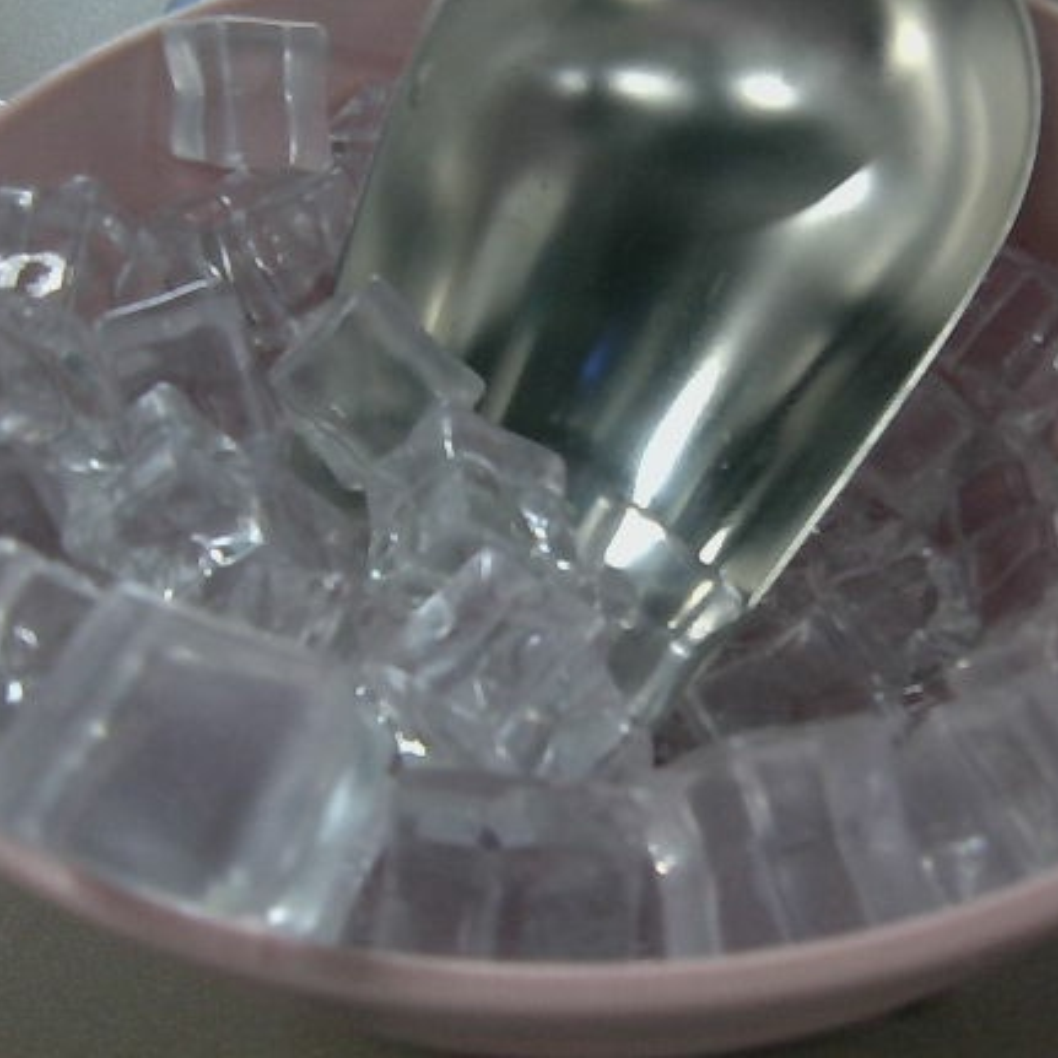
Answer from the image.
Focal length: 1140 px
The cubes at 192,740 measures 3.1 cm across.
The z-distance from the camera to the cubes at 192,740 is 9.3 cm.
